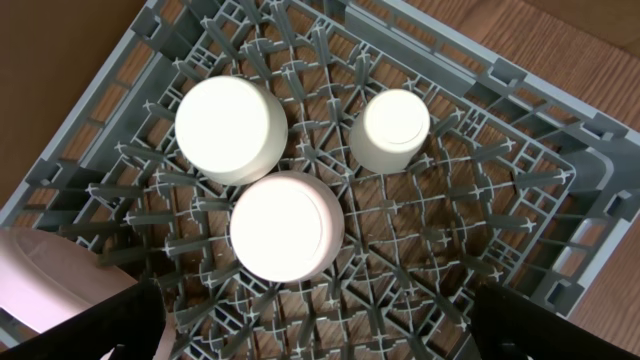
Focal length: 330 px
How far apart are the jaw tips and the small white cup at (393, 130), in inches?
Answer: Something like 8.2 inches.
